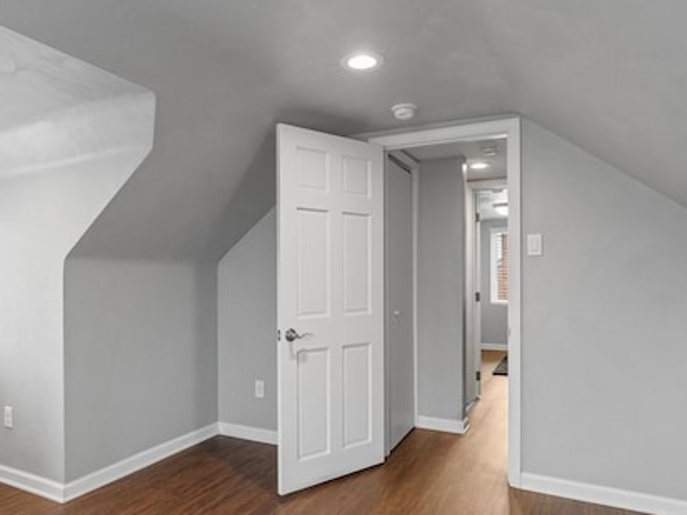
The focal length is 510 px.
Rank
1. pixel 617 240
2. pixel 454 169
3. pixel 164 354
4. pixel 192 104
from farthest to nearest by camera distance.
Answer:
pixel 454 169, pixel 164 354, pixel 617 240, pixel 192 104

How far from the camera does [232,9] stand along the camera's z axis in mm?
1702

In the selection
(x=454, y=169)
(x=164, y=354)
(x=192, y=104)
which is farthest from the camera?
(x=454, y=169)

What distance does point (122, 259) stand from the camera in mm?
3079

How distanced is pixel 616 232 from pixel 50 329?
3.16m

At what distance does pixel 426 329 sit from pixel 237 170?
76.3 inches

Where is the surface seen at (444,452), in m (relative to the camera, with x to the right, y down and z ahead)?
(0.68, 1.34, 3.49)

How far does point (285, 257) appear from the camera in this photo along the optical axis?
2.81 metres

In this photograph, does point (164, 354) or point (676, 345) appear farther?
point (164, 354)

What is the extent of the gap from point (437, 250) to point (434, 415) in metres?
1.30

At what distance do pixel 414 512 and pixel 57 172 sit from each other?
8.94 feet

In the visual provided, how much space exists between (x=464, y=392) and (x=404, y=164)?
1.83 metres

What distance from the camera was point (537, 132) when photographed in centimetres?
297

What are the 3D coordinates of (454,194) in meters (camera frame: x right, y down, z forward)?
(0.86, -0.49, 4.04)

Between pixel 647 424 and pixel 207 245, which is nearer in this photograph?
pixel 647 424

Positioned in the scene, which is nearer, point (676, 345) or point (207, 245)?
point (676, 345)

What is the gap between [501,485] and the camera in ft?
9.72

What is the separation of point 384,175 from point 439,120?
498 millimetres

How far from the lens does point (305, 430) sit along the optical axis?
2.86 m

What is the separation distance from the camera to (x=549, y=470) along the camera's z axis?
2887 mm

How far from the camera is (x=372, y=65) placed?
7.30 feet

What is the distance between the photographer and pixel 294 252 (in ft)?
9.32

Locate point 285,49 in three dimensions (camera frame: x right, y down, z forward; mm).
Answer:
(-235, -834, 2045)
